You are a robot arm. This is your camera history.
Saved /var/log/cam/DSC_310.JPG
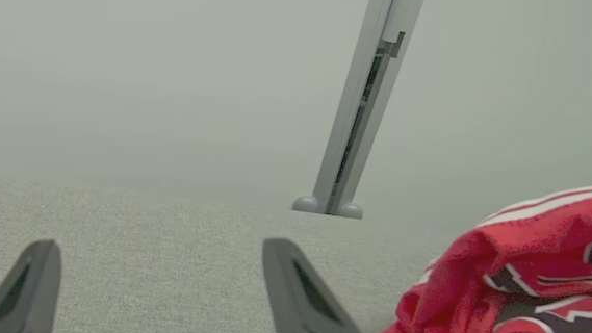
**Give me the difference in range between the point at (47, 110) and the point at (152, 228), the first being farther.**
34.4 centimeters.

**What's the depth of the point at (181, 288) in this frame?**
31.4 centimeters.

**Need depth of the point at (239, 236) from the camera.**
40.1 centimeters.

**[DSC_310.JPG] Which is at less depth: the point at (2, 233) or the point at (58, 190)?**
The point at (2, 233).

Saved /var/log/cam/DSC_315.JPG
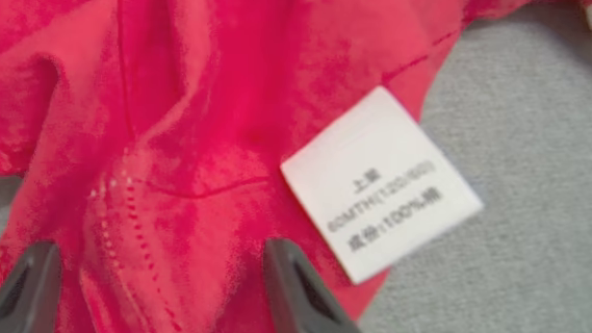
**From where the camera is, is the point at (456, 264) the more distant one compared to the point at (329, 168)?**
Yes.

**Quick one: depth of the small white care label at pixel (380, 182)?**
9.9 centimeters.

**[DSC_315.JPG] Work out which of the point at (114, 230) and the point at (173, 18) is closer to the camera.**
The point at (114, 230).

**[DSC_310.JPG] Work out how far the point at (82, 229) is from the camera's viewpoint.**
35.7 centimeters.

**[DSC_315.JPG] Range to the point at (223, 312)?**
9.8 centimeters.

